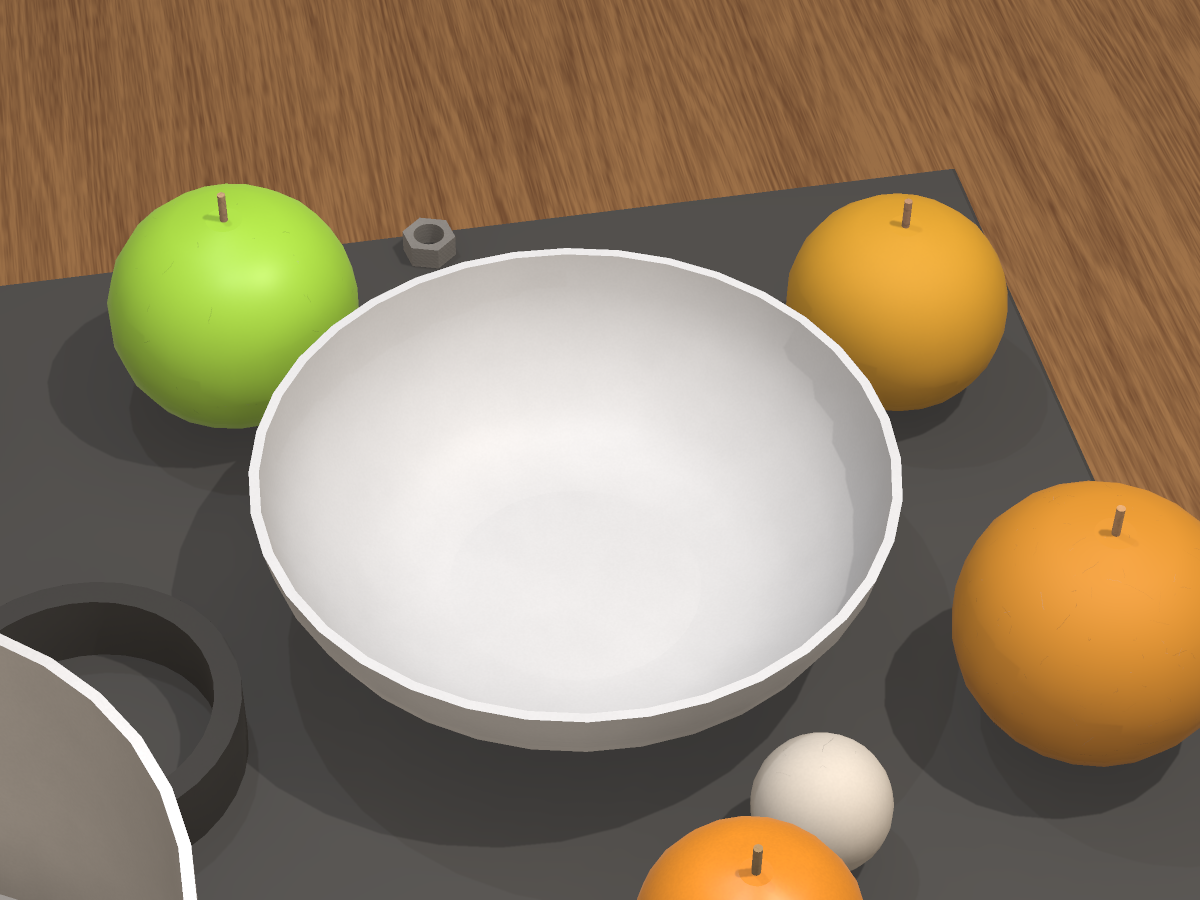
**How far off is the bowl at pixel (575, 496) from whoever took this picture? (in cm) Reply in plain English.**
Somewhere near 85.8 centimetres.

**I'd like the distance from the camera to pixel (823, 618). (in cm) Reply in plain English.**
About 79.3 centimetres.

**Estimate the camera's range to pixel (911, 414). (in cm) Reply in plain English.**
89.1 centimetres or so.

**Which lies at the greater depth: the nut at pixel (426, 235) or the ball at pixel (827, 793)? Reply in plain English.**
the nut

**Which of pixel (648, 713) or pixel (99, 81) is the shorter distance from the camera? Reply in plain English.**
It's pixel (648, 713).

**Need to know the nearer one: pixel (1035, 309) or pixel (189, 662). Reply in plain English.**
Pixel (189, 662) is nearer.

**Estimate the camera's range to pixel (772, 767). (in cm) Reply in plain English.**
Maybe 74.7 centimetres.

